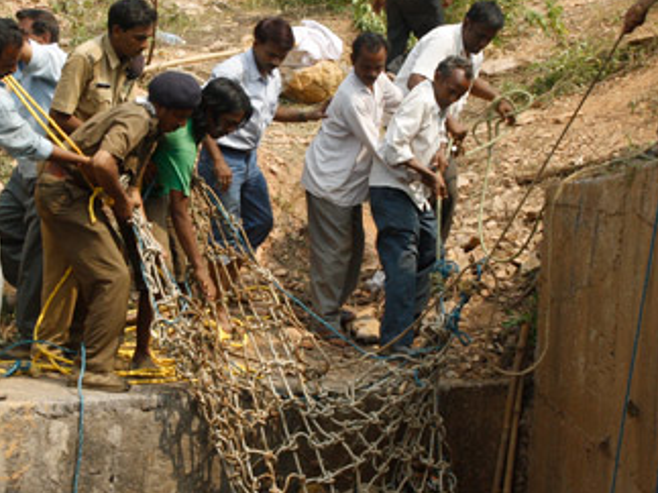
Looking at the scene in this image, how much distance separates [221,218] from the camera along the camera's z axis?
19.9 feet

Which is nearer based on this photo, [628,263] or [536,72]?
[628,263]

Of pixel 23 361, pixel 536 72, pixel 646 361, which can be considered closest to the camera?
pixel 646 361

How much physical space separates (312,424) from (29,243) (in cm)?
167

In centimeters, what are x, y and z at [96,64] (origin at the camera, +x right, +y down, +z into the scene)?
(-110, -86, 561)

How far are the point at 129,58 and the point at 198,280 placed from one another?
1.12 meters

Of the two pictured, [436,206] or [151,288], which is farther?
[436,206]

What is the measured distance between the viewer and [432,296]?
250 inches

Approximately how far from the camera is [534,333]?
20.9 feet

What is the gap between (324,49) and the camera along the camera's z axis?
7.90 metres

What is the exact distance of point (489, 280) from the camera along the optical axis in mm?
6907

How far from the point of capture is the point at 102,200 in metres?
5.40

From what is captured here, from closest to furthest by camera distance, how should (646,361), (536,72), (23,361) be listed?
(646,361)
(23,361)
(536,72)

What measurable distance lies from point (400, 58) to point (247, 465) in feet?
12.9

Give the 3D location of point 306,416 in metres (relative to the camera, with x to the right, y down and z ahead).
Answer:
(-0.10, 0.78, 5.56)

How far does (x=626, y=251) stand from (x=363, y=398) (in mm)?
1382

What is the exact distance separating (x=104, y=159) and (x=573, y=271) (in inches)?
91.5

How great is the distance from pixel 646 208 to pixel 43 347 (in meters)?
2.87

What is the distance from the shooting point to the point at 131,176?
5429 mm

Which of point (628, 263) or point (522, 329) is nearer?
point (628, 263)

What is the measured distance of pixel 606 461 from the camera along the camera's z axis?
17.4ft

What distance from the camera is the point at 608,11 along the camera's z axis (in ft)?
34.5

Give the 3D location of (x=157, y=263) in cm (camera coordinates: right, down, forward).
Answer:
(-79, 8, 550)
